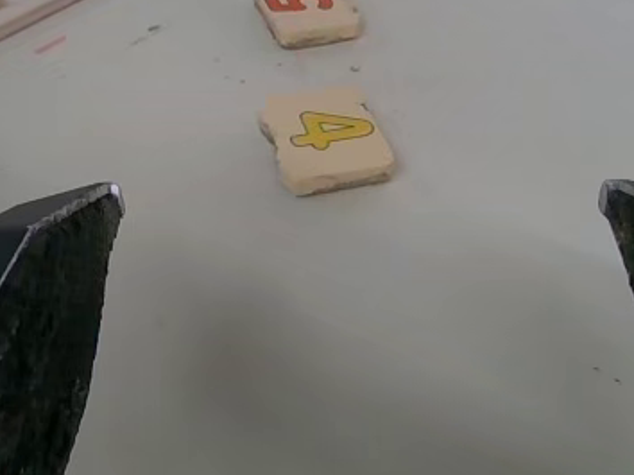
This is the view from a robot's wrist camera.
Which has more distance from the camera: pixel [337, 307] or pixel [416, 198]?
Pixel [416, 198].
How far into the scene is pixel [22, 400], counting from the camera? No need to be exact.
~3 inches.
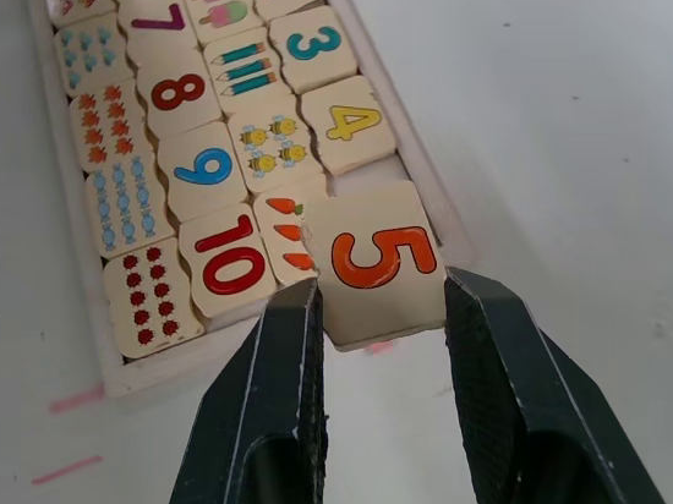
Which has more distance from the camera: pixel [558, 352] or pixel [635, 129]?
Pixel [635, 129].
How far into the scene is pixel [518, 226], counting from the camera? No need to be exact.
~7 inches.
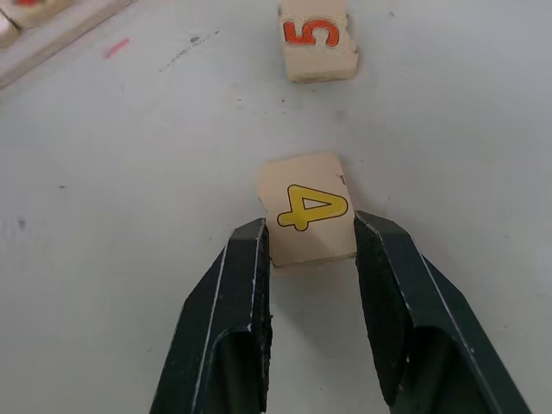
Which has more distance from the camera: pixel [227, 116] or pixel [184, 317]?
Pixel [227, 116].
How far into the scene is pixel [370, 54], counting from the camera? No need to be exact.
~5 inches.
